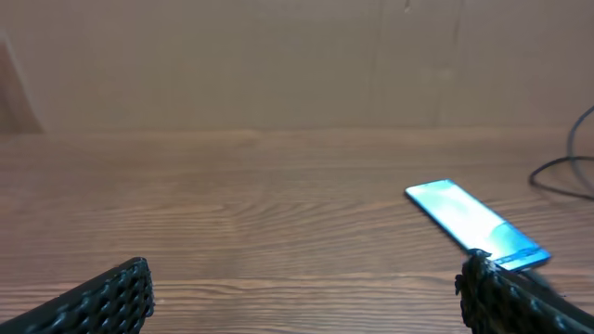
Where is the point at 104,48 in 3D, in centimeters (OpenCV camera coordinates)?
(-34.8, -21.4, 53.7)

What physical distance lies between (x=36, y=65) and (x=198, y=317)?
0.58 m

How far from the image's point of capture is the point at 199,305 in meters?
0.27

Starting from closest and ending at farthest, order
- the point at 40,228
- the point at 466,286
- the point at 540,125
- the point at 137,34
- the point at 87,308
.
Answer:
the point at 87,308, the point at 466,286, the point at 40,228, the point at 137,34, the point at 540,125

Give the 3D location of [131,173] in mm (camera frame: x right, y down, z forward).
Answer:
(-260, 10, 469)

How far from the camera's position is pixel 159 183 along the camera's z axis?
447 mm

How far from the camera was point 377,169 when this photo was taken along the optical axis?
478mm

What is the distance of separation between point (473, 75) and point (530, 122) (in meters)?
0.18

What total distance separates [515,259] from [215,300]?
30.1cm

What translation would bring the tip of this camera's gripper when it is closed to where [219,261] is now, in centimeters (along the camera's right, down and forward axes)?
(-8.1, 6.5, 22.0)

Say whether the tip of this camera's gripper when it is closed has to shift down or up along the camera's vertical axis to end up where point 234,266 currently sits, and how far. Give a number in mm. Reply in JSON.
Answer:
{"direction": "down", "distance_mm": 68}

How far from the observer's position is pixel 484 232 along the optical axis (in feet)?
1.12

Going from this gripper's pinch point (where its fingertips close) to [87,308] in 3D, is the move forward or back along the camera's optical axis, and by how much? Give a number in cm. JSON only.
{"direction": "back", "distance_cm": 3.5}

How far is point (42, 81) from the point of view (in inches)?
22.05

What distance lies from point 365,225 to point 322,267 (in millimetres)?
84

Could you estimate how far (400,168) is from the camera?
480 mm

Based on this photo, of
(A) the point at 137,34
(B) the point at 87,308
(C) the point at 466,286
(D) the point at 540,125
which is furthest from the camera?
(D) the point at 540,125

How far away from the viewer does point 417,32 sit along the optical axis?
54.4 cm

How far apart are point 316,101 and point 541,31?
0.43 meters

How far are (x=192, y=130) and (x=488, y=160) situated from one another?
1.800ft

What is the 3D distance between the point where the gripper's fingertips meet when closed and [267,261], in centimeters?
23.2

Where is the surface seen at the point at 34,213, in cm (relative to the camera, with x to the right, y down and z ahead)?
(-34.1, 6.0, 38.7)

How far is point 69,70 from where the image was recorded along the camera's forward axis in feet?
1.82

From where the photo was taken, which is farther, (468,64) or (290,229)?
(468,64)

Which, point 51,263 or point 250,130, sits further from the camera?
point 250,130

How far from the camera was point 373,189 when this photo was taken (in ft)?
1.41

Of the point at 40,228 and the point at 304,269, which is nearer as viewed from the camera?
the point at 304,269
